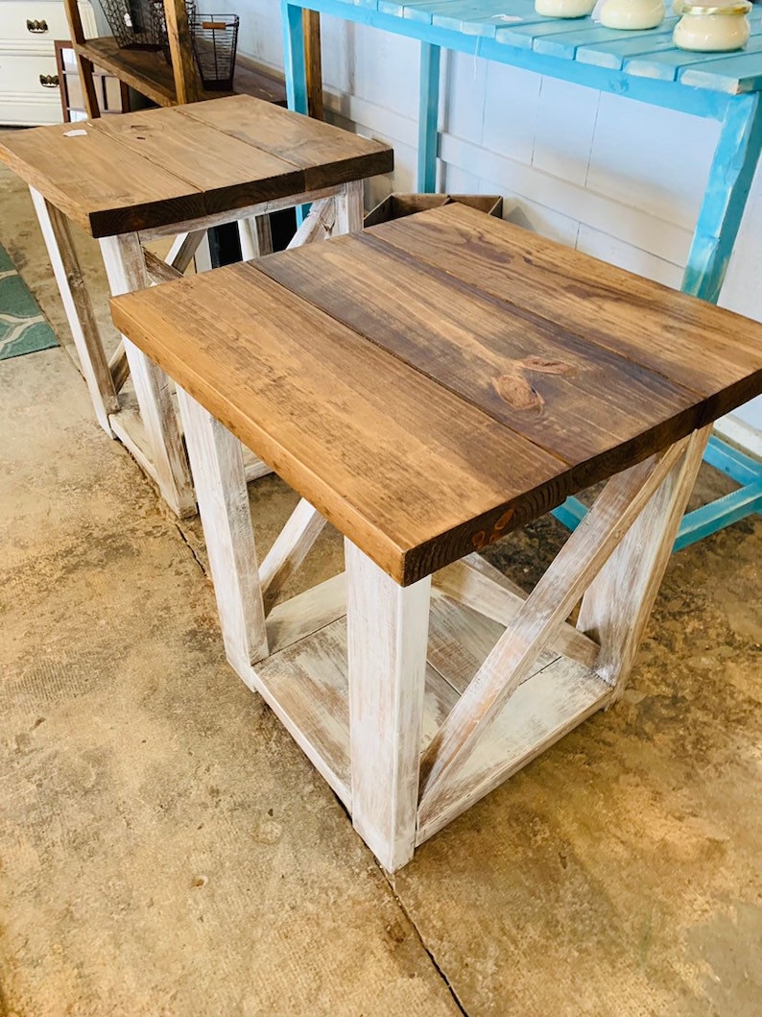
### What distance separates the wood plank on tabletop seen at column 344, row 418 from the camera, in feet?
4.1

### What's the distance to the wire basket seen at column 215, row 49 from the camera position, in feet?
9.9

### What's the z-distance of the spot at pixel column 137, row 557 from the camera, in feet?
6.8

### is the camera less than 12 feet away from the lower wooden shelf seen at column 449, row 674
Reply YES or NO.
YES

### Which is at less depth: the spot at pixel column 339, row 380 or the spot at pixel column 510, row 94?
spot at pixel column 339, row 380

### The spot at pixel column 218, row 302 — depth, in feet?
4.7

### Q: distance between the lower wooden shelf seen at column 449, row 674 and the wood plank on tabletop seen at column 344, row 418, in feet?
2.1

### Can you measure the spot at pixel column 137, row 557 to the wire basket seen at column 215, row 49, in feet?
5.3

